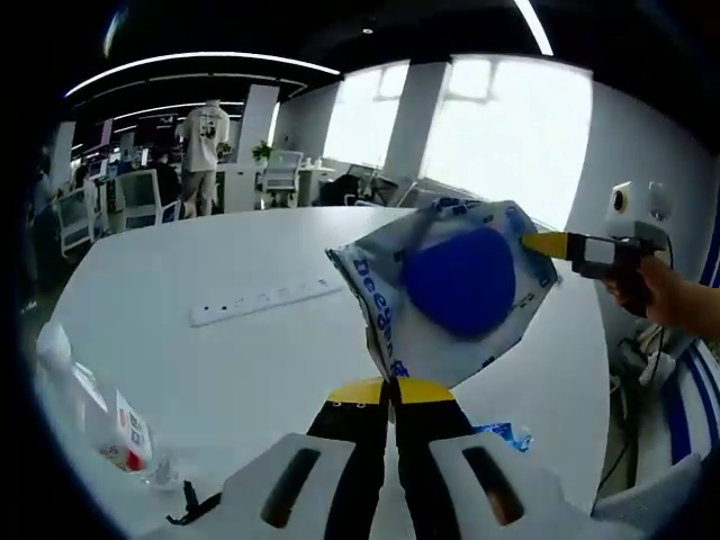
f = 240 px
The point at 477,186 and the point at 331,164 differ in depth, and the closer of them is the point at 477,186.
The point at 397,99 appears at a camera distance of 2.65 m.
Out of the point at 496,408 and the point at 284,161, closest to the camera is the point at 496,408.
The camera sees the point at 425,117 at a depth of 2.36 m.
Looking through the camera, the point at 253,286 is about 0.39 m away.
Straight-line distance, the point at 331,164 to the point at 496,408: 4.04 m.
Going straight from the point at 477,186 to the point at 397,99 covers 1.78 m.
